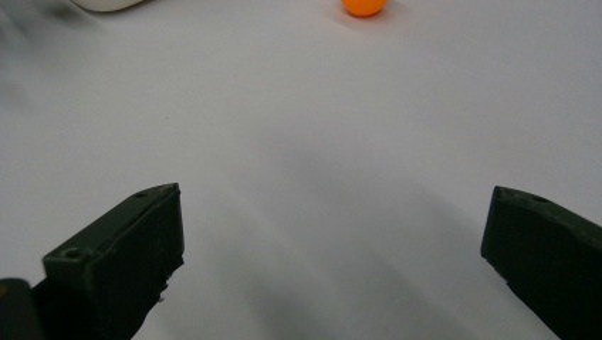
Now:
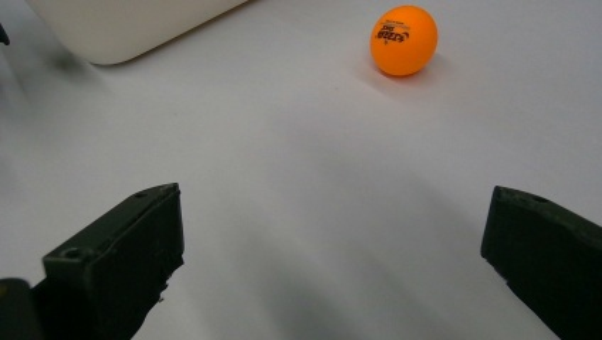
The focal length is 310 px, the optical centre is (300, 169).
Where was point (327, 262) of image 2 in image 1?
[304, 142]
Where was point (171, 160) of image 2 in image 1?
[168, 81]
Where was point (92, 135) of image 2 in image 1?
[95, 65]
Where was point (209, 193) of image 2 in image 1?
[203, 102]
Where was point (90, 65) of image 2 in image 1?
[86, 14]
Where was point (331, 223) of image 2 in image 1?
[307, 116]
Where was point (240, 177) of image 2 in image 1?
[230, 90]
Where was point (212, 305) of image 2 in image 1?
[210, 174]
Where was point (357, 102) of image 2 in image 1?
[328, 35]
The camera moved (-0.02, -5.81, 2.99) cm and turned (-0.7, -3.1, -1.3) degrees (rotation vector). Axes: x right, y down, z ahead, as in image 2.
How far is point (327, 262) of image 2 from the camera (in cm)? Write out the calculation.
Match in image 1: (304, 142)
Lens distortion: small
Without the rotation = (304, 142) rotated by (0.7, 3.1, 1.3) degrees = (321, 138)
Parallax in y = 138 − 262 = -124 px
Pixels from centre = 138 − 169 = -31 px
Depth = (focal length × move down − pixels from centre × move ahead) ÷ parallax = (310 × (-5.81) − (-31) × 2.99) ÷ (-124) = (-1801.1 − (-92.69)) ÷ (-124) = -1708.41 ÷ (-124) = 13.8 cm
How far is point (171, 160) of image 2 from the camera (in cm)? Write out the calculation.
Match in image 1: (168, 81)
Lens distortion: small
Without the rotation = (168, 81) rotated by (0.7, 3.1, 1.3) degrees = (189, 76)
Parallax in y = 76 − 160 = -84 px
Pixels from centre = 76 − 169 = -93 px
Depth = (focal length × move down − pixels from centre × move ahead) ÷ parallax = (310 × (-5.81) − (-93) × 2.99) ÷ (-84) = (-1801.1 − (-278.07)) ÷ (-84) = -1523.03 ÷ (-84) = 18.1 cm
